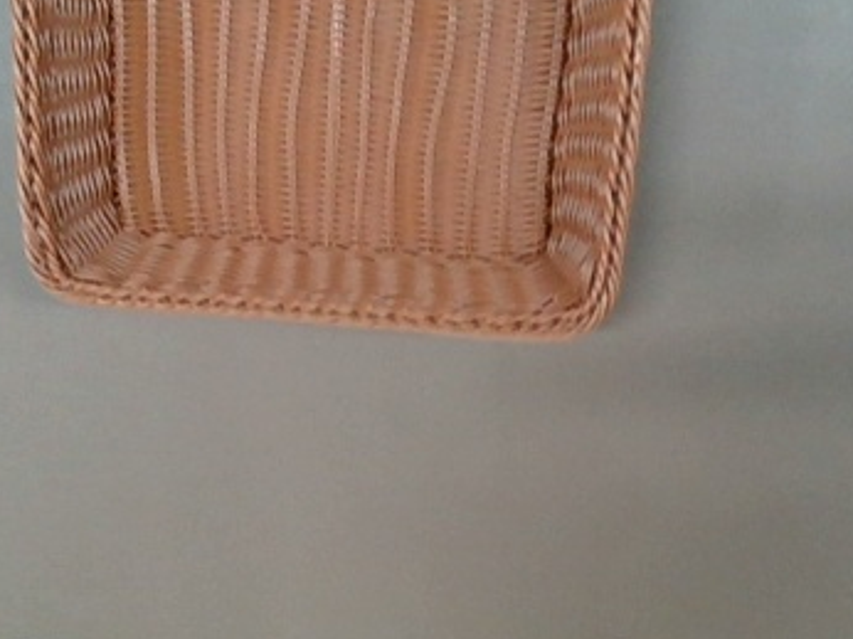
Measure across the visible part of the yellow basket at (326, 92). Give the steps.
True span: about 34.6 cm
Edges: (16, 70), (640, 117)
Span in the image = sqrt((640 - 16)^2 + (117 - 70)^2) = 626 px
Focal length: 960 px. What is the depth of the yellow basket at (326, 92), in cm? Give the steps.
Depth = focal length * true span / span in the image = 960 * 34.6 / 626 = 53.1 cm
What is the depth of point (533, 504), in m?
0.642
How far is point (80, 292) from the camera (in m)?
0.559
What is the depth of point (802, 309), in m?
0.605
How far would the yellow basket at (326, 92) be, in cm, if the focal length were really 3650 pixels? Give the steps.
Depth = focal length * true span / span in the image = 3650 * 34.6 / 626 = 201.7 cm
